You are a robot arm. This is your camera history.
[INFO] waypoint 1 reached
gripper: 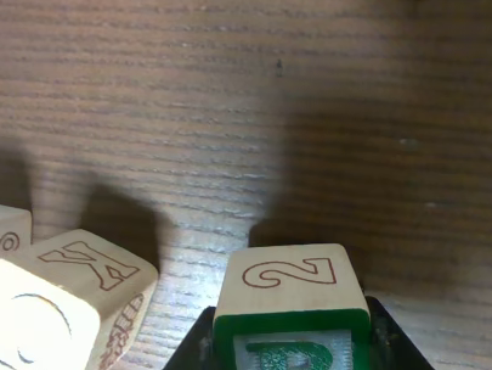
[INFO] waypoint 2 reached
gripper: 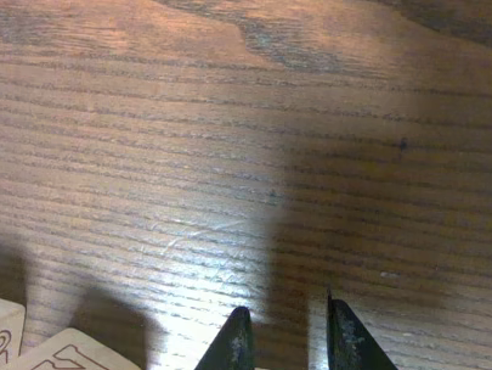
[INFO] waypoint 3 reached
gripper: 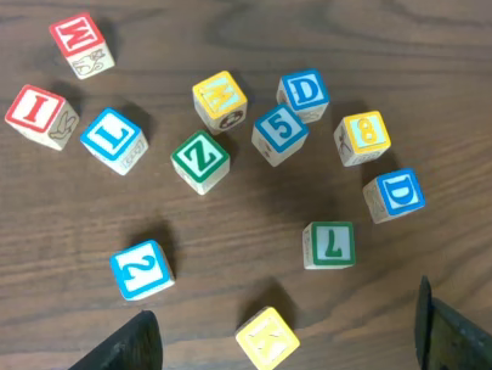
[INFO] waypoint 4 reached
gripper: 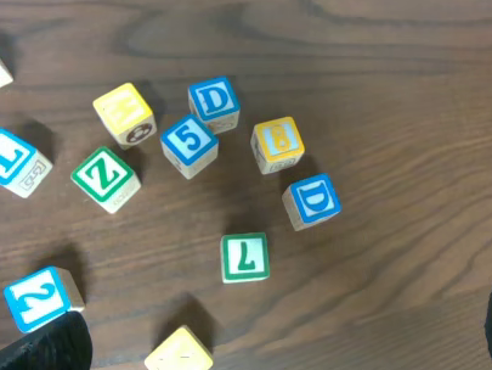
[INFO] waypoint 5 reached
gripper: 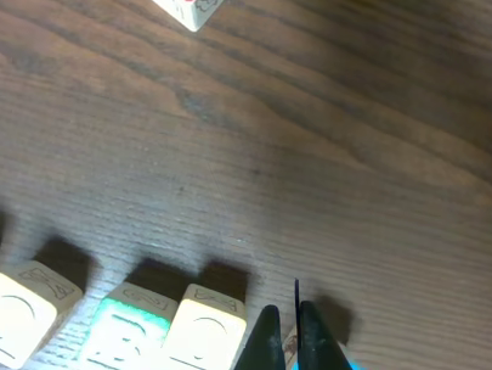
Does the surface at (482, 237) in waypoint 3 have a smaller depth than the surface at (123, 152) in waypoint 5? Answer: no
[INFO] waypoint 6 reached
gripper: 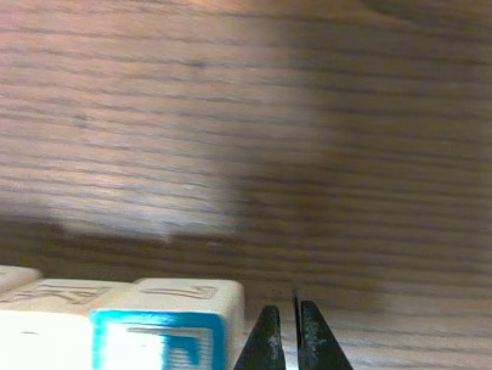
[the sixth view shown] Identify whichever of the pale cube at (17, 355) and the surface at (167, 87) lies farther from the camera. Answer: surface at (167, 87)
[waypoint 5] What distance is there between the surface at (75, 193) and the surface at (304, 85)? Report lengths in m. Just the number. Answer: 0.125
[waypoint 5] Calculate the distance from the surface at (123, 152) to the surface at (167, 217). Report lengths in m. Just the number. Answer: 0.038
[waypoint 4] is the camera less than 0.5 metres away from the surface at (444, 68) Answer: yes
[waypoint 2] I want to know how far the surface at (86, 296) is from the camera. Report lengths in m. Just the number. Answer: 0.125
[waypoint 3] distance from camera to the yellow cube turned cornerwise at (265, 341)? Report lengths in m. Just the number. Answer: 0.245
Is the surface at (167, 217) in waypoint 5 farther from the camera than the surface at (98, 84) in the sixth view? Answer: yes
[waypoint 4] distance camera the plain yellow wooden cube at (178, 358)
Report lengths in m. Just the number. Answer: 0.242
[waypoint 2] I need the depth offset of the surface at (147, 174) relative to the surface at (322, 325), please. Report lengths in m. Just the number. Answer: 0.042
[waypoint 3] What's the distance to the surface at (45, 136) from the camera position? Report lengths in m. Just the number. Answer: 0.283
